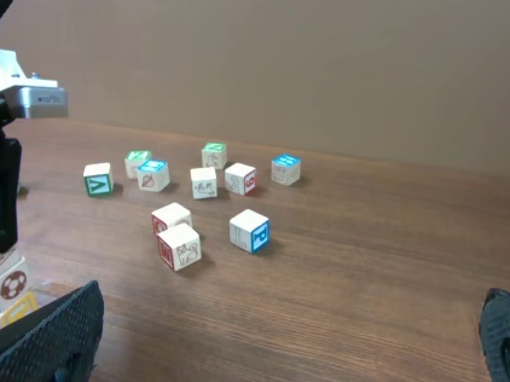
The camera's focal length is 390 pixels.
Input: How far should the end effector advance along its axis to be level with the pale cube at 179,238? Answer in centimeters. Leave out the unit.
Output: 24.1
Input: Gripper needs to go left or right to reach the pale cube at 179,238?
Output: left
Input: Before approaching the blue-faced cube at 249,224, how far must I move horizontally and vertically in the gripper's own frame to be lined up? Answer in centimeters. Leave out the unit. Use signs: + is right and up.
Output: [-4.6, -15.3]
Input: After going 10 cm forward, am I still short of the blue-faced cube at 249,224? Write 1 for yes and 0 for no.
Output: 1
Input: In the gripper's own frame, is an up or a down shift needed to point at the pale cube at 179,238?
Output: down
